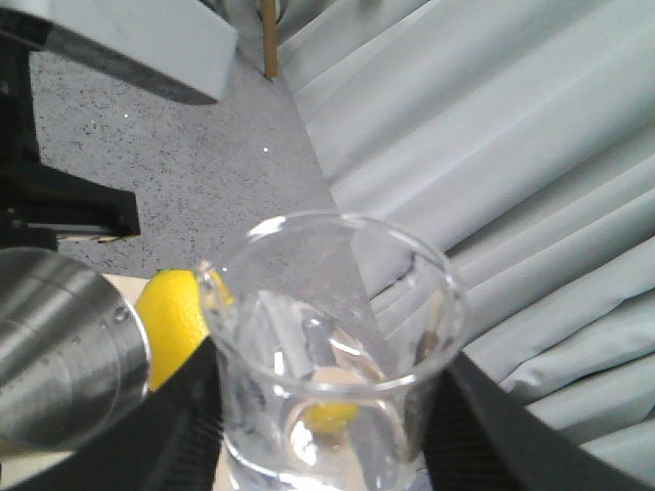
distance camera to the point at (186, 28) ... 0.125 meters
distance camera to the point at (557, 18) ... 0.639 meters
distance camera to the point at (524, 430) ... 0.076 meters
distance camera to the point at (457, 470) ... 0.088 meters
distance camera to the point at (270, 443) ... 0.095 meters
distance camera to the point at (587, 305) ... 0.499 meters
